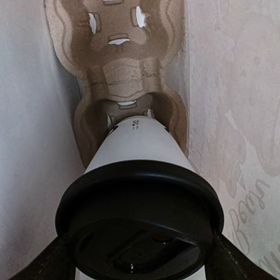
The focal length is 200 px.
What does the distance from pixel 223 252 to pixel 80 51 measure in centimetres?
17.2

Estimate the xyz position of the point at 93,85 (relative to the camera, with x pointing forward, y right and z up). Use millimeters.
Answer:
(173, -43, 49)

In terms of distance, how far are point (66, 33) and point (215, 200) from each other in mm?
157

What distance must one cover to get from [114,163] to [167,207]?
0.028 m

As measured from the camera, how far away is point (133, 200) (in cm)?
7.1

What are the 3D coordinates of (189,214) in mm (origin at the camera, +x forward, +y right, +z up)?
(73, 20, -30)

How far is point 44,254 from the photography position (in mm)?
67

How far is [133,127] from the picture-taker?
0.145 m

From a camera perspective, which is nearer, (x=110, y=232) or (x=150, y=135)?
(x=110, y=232)

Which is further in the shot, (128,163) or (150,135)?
(150,135)

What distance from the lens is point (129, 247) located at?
0.081 m

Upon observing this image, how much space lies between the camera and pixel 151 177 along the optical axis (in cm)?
7.7

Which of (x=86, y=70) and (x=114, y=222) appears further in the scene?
(x=86, y=70)

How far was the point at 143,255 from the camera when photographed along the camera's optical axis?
0.284 ft

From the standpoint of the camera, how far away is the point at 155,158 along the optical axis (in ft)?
0.300

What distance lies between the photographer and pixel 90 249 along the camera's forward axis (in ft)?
0.265
